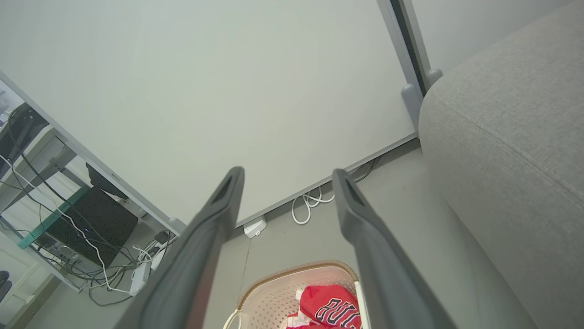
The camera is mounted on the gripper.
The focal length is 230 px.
Input: Guess how far the point at x=330, y=41 is from the lens. Measure in centimeters. Format: JSON
Output: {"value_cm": 56.9}
Input: Can the camera see the clothing right now? Format: JSON
Output: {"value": true}
Input: Locate the basket with one point. Format: JSON
Output: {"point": [297, 271]}
